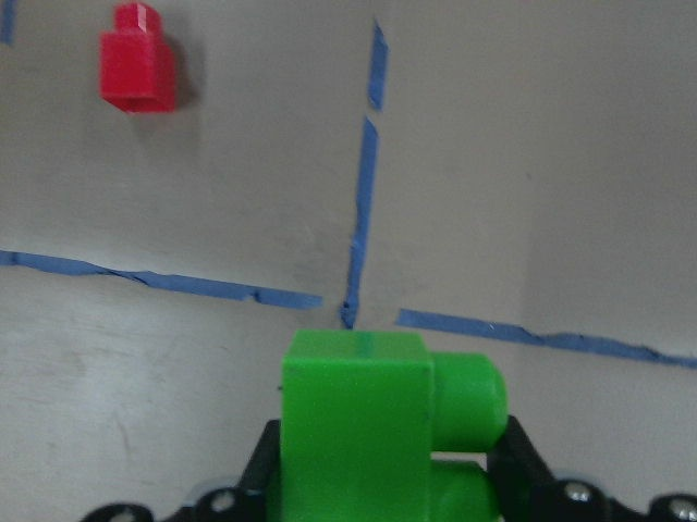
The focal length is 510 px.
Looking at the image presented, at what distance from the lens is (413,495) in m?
0.13

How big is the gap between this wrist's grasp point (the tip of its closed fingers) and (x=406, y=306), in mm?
164

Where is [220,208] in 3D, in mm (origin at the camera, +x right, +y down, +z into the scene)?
(-85, -34, 329)

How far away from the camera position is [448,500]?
0.14m

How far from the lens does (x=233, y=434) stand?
0.32m

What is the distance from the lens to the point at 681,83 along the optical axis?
31.5cm

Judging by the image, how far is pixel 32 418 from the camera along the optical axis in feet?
1.08

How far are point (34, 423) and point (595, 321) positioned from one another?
366 millimetres

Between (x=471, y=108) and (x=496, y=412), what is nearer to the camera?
(x=496, y=412)

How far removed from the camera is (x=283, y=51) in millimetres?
330

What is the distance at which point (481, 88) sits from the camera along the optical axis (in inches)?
12.68

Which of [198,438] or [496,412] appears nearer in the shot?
[496,412]

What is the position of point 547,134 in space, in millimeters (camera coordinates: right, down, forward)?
(123, -80, 318)

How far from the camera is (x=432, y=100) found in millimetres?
324

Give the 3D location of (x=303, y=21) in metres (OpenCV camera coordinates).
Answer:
(-0.031, -0.157, 0.330)

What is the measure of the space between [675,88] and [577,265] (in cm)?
12.7

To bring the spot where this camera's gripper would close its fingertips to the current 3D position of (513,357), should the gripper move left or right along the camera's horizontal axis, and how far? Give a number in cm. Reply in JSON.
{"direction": "right", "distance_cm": 8.9}

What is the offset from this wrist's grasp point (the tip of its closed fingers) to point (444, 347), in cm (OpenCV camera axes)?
(4.7, -0.3, 15.7)

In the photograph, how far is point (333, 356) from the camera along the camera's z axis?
5.37 inches

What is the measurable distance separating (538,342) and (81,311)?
29.4 cm

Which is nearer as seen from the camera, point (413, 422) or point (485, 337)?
point (413, 422)

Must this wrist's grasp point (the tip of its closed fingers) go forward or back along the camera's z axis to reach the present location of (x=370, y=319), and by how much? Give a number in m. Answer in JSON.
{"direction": "forward", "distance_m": 0.161}

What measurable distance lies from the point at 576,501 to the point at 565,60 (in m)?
0.29

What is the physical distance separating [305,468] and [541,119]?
0.887 ft

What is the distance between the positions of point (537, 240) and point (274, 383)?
0.19 metres
